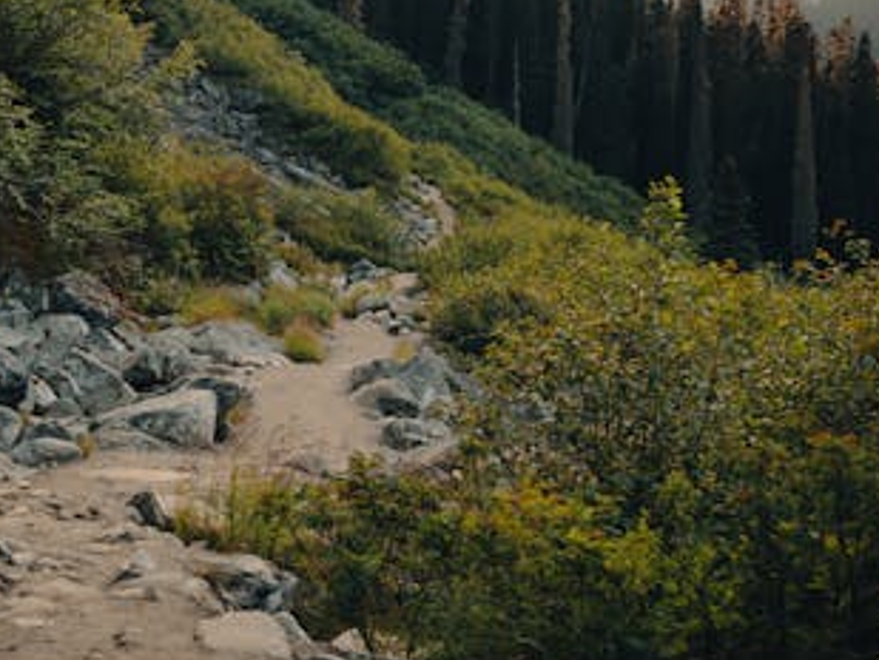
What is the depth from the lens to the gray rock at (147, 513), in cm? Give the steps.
Edges: (139, 491), (166, 531)
True span across the view ~ 30.1 cm
Apparent span = sqrt((166 - 139)**2 + (531 - 491)**2) = 48 px
Focal length ~ 850 px
Distance = focal length * true span / apparent span = 850 * 30.1 / 48 = 533.0 cm
